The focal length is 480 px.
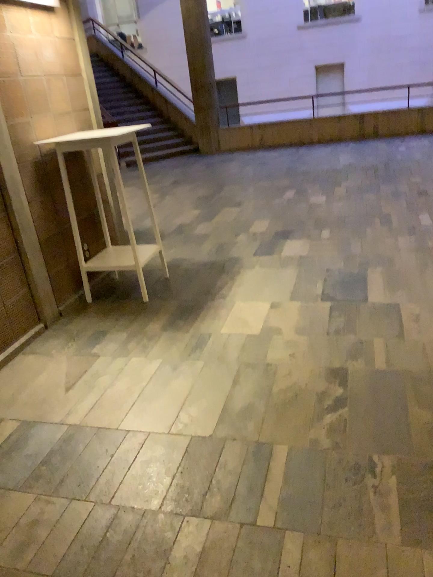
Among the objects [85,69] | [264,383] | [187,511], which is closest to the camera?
[187,511]

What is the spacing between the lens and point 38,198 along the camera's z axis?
3.23 meters

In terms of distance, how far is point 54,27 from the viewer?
3.40m

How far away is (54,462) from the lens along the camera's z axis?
80.2 inches

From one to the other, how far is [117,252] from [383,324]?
2.13 metres

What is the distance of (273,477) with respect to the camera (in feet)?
5.93

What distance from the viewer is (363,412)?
2094 mm

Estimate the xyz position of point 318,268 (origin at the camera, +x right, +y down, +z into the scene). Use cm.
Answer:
(79, -11, 371)

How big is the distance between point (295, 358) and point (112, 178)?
184cm

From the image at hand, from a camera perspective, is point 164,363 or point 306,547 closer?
point 306,547

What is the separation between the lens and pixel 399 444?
1.89 meters

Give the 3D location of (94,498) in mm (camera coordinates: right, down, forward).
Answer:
(-462, 827, 1837)

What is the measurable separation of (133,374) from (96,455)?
0.63 m

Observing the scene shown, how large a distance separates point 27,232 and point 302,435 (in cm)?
211

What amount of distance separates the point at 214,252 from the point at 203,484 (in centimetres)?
261

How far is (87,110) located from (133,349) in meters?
2.09

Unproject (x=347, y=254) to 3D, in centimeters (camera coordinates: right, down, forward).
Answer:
(107, -22, 389)

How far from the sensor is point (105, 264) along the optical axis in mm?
3754

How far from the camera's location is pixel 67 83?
3.57 metres

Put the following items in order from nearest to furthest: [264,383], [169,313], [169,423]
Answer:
[169,423], [264,383], [169,313]

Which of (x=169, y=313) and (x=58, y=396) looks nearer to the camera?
(x=58, y=396)

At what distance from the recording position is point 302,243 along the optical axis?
4125mm

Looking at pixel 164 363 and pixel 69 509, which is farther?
pixel 164 363
